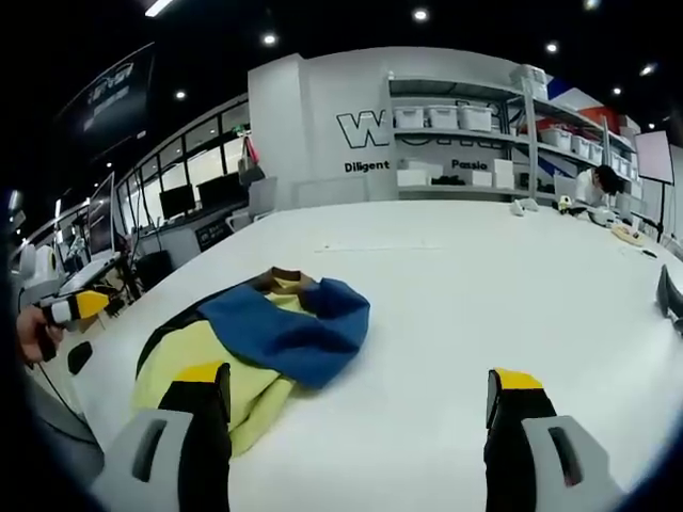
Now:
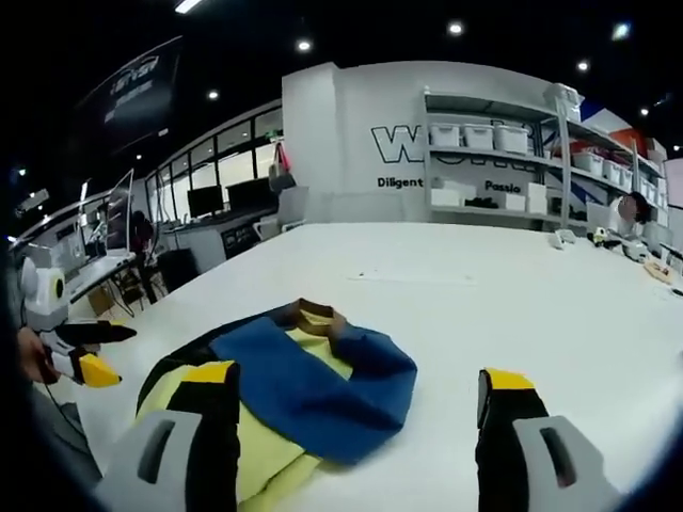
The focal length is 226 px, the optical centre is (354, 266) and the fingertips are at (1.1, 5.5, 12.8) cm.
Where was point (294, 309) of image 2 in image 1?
[268, 277]
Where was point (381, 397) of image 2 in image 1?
[341, 329]
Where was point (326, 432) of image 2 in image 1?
[297, 361]
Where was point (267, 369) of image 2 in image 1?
[247, 324]
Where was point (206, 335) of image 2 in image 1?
[194, 305]
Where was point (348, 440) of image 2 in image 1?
[316, 364]
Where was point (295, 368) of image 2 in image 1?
[270, 320]
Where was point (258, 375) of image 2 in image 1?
[240, 329]
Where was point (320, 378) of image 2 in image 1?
[292, 324]
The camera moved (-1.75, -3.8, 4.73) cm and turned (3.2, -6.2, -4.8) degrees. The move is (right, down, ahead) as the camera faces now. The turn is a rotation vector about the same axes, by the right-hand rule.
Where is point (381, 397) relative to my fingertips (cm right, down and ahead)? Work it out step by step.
Match in image 1: (341, 329)
Lens distortion: too large to triangulate
Estimated depth ≈ 17.0 cm
Right of the camera ≈ 2.3 cm
Down from the camera ≈ 11.2 cm
Offset = (right, down, depth) - fingertips = (2.3, 11.2, 17.0) - (1.1, 5.5, 12.8) = (1.2, 5.7, 4.2) cm
Would closing now pinch that exact spot? no
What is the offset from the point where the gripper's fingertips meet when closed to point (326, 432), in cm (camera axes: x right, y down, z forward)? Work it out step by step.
Match in image 1: (297, 361)
Lens distortion: too large to triangulate
Estimated depth ≈ 14.5 cm
Right of the camera ≈ -2.3 cm
Down from the camera ≈ 13.4 cm
Offset = (right, down, depth) - fingertips = (-2.3, 13.4, 14.5) - (1.1, 5.5, 12.8) = (-3.4, 7.9, 1.7) cm
Would closing now pinch that exact spot? no
